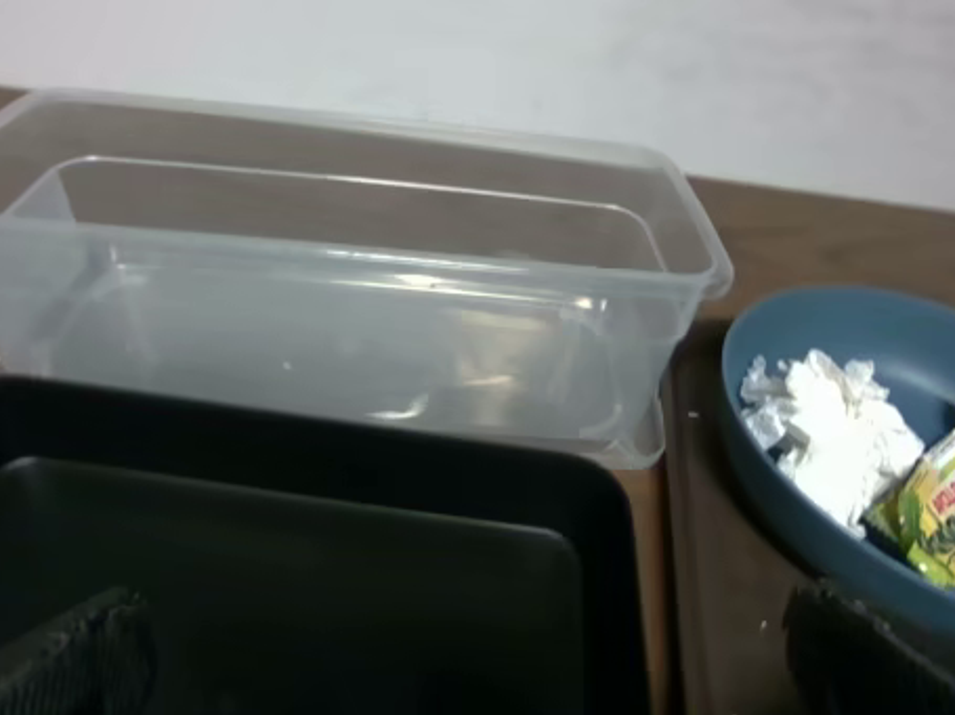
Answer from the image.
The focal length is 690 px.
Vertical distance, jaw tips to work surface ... 16 cm.
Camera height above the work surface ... 25 cm.
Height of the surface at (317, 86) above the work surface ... 3 cm.
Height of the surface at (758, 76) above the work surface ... 9 cm.
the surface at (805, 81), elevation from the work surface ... 9 cm.
